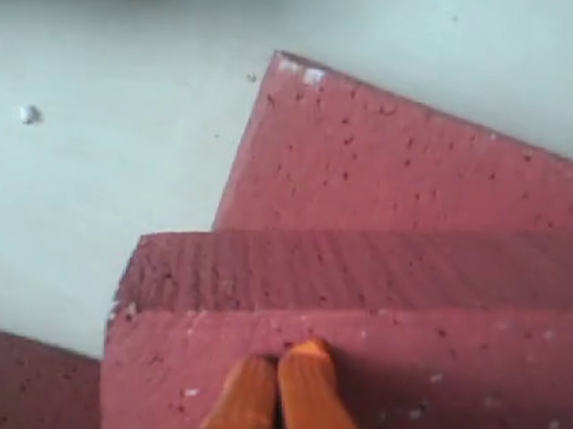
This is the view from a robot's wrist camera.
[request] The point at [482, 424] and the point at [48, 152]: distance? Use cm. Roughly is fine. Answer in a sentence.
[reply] I'd say 15 cm.
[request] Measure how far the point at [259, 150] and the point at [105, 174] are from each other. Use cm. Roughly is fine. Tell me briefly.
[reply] About 7 cm.
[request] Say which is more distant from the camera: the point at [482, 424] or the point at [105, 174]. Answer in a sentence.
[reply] It's the point at [105, 174].
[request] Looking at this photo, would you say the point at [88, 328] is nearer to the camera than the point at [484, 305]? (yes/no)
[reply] no
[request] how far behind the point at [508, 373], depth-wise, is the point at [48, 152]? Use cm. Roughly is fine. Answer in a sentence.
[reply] The point at [48, 152] is farther by 8 cm.
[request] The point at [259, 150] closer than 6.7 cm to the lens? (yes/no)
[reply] no
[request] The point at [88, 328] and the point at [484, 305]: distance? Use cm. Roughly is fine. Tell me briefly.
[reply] Best guess: 15 cm.
